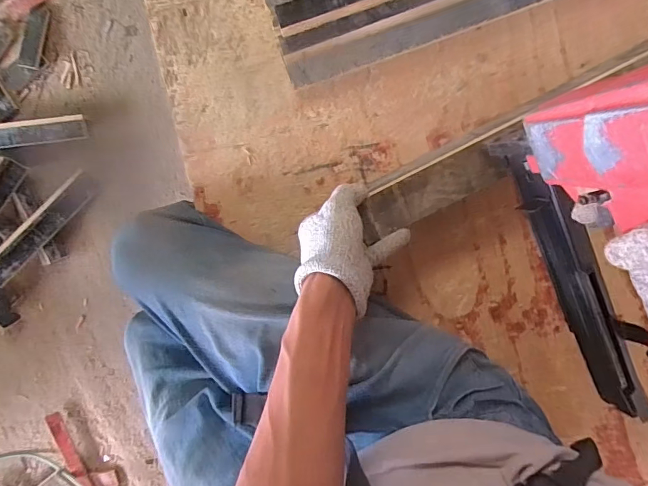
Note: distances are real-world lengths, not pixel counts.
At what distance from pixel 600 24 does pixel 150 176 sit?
3.578 ft

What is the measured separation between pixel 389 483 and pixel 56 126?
116.0 centimetres

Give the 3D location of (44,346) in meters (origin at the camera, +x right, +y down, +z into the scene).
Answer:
(-0.833, 0.302, 1.290)

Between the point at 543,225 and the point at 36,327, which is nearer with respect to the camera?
the point at 543,225

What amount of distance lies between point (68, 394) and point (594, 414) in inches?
54.46

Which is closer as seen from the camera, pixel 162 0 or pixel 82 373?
pixel 162 0

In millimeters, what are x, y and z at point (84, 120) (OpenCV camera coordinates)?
(-644, -333, 1106)

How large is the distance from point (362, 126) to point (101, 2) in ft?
3.198

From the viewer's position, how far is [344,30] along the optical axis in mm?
424

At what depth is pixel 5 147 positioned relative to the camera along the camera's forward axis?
3.542 ft

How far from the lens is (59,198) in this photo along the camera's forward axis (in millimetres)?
1146

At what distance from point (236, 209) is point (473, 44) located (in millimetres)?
330

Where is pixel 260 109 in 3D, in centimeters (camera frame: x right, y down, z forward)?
(-7.5, -15.7, 47.9)

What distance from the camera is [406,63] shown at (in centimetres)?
45.2

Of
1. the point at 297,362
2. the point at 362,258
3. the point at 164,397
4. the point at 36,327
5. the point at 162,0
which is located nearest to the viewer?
the point at 297,362

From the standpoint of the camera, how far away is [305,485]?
299 millimetres

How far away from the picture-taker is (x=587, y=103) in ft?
0.821

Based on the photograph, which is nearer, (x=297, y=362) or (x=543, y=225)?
(x=297, y=362)

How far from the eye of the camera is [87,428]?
4.491ft

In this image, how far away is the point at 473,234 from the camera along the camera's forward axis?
49.3 centimetres

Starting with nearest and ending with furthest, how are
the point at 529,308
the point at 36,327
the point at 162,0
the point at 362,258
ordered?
the point at 362,258 → the point at 162,0 → the point at 529,308 → the point at 36,327

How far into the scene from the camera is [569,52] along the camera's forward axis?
43.3cm

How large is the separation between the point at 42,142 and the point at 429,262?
1.090 metres
